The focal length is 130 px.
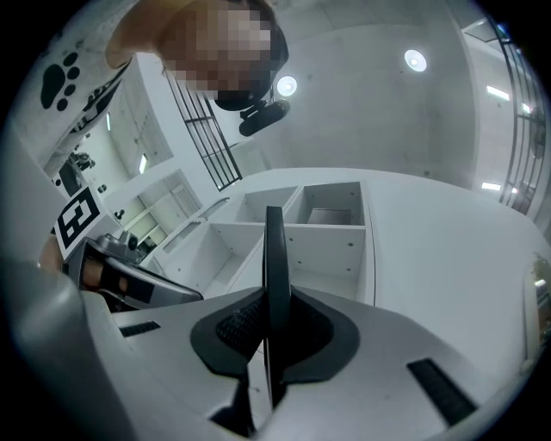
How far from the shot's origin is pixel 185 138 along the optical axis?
187.1cm

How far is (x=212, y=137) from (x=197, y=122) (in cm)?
48.8

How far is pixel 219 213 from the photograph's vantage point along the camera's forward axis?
0.700 metres

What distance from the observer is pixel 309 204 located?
66.0 centimetres

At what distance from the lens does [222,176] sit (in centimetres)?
290.6

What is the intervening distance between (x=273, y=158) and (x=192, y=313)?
388.6cm

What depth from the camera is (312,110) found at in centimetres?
232.5

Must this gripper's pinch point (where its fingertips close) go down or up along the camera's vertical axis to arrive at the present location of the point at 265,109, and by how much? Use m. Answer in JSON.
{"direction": "up", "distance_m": 0.247}

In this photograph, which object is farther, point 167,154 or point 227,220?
point 167,154

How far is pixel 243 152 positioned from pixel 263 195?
3.575m

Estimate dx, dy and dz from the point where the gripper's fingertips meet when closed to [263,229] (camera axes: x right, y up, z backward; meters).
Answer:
(-0.045, 0.022, -0.357)

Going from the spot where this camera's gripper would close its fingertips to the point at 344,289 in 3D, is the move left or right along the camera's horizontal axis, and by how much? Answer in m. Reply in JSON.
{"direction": "right", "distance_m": 0.237}

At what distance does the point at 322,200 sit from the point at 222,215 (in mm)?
550

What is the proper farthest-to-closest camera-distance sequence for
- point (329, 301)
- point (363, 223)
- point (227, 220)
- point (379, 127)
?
point (379, 127)
point (227, 220)
point (363, 223)
point (329, 301)

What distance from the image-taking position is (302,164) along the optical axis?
10.679 ft

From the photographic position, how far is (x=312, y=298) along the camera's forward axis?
80mm

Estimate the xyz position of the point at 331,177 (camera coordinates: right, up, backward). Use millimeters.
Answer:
(557, 456, -1291)

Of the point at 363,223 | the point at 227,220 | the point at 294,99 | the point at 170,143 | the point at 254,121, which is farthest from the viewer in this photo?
the point at 294,99

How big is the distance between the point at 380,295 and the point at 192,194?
280.8 centimetres

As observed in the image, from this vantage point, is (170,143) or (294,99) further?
(294,99)

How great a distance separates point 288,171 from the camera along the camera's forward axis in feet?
6.763

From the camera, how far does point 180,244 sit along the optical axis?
535mm

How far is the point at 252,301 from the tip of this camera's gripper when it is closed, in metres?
0.033

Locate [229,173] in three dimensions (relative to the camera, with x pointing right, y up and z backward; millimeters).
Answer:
(-1223, 1183, -3041)

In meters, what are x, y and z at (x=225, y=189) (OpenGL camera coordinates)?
(-1.195, 0.715, -2.764)

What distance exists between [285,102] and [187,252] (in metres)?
0.673

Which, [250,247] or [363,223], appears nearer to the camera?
[363,223]
